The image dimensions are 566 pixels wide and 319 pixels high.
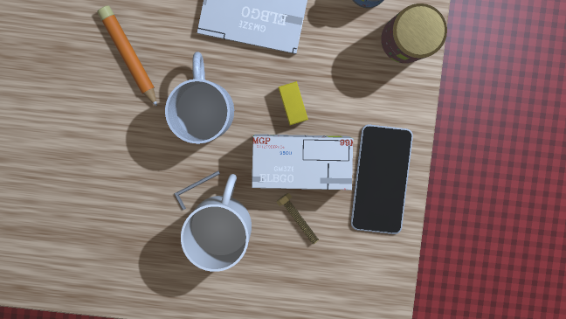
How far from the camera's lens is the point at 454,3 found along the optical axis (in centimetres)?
195.3

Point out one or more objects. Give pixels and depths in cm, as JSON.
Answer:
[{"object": "block", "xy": [293, 103], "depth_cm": 101.8}, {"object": "phone", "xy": [382, 179], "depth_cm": 104.9}, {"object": "hex key", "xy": [192, 186], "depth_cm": 105.4}, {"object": "bolt", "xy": [297, 218], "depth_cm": 104.7}]

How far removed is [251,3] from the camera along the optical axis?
1025mm

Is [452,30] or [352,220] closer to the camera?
[352,220]

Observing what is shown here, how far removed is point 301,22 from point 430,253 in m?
1.12

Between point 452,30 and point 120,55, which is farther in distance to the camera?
point 452,30

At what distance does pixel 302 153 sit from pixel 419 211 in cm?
19.9

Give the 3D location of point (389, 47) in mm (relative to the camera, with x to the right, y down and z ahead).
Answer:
(137, -144, 989)

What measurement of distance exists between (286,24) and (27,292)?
1.681 ft

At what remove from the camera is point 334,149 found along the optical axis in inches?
38.57

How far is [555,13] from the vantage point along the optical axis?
1954 millimetres

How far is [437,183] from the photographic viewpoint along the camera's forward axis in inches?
78.11

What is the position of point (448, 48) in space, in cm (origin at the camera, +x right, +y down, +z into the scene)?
(42.5, -28.4, 196.0)

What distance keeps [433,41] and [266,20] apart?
0.23m

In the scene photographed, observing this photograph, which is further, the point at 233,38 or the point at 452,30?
the point at 452,30

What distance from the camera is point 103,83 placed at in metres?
1.05

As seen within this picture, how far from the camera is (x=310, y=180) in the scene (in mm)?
982

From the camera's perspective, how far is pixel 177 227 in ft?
3.49
